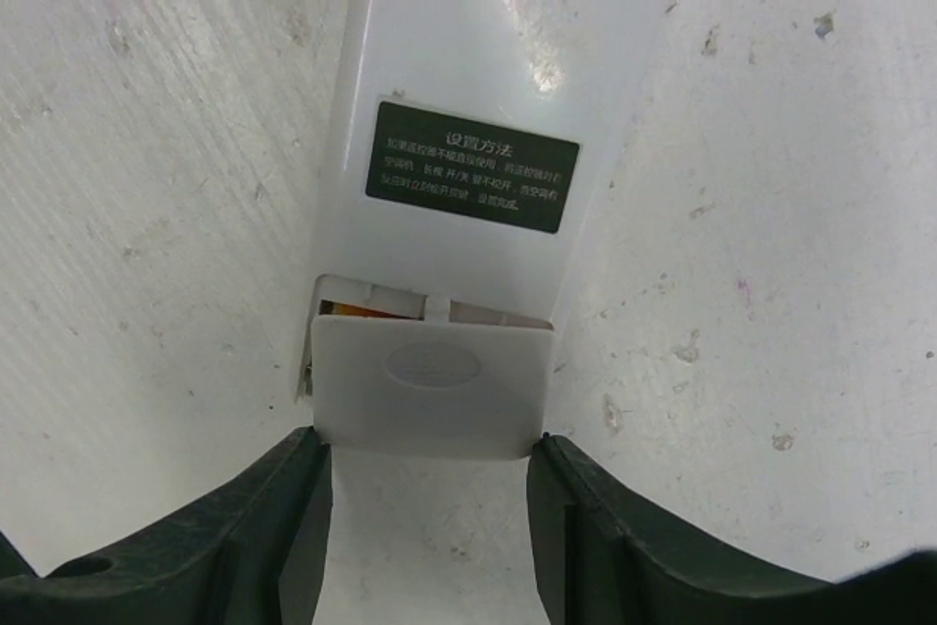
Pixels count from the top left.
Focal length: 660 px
Is the dark label located up or down from the small white cover at [432, 379], as seen in the picture? Up
I need to know whether the dark label is too wide for fingers that open to 35 mm. Is it? Yes or no? No
